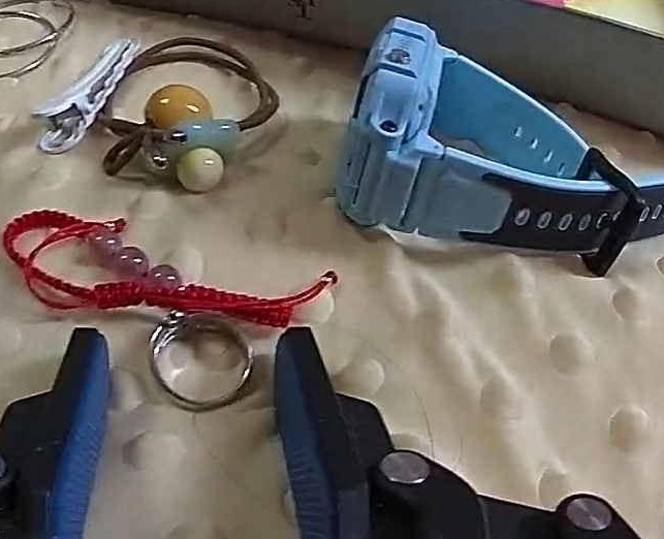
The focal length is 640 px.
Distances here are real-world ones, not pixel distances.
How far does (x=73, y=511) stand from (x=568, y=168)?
133 millimetres

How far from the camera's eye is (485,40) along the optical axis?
0.600 feet

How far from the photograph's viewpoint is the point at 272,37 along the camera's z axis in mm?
207

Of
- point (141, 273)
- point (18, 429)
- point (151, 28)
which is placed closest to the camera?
point (18, 429)

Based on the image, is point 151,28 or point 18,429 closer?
point 18,429

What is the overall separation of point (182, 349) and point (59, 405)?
3.5 centimetres

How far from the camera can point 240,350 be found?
0.409ft

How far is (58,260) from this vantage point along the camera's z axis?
0.13m

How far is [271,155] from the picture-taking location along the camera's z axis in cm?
16.8

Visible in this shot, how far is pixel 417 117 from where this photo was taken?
0.437 ft

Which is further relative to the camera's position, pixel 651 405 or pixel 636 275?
pixel 636 275

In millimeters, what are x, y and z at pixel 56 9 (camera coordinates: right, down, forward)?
(-100, -96, 205)

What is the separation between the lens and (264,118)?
17.3cm

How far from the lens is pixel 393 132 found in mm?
131

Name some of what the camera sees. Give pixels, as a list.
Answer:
- small silver ring [196, 365]
- red beaded bracelet [147, 276]
- blue watch [468, 151]

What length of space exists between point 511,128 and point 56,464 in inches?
5.43

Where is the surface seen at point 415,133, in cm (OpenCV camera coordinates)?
(1.8, -2.8, 13.3)
